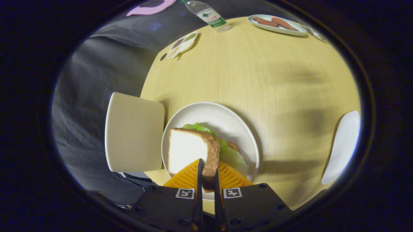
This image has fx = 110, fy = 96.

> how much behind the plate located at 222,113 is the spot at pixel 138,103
41mm
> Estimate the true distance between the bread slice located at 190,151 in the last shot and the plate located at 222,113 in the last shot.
87mm
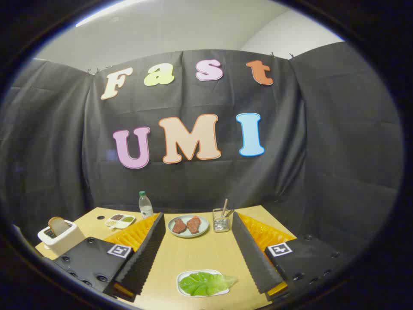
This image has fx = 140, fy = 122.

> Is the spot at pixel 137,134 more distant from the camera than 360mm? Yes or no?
Yes
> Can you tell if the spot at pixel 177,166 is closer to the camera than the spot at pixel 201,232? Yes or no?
No
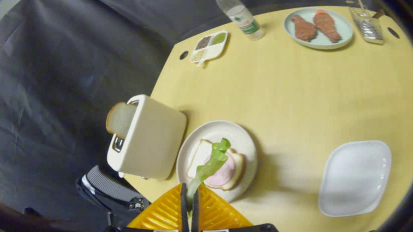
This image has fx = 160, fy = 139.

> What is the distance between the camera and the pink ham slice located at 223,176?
319mm
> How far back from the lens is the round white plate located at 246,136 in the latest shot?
328mm
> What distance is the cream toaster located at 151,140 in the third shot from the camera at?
388mm
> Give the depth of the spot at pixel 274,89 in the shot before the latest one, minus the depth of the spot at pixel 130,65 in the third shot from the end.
373mm
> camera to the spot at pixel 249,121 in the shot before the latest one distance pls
858mm
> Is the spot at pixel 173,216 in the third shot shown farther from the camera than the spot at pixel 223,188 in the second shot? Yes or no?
No
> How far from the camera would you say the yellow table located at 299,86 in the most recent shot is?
318mm
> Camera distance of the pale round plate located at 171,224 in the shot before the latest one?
629mm
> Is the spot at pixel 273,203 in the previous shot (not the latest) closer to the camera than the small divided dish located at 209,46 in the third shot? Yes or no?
No
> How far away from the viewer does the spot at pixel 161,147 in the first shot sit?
227mm
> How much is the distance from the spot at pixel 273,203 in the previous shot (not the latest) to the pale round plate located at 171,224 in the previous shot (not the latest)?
704mm
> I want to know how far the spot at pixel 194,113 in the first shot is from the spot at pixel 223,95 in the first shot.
72mm
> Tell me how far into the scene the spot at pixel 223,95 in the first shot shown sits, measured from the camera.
199mm
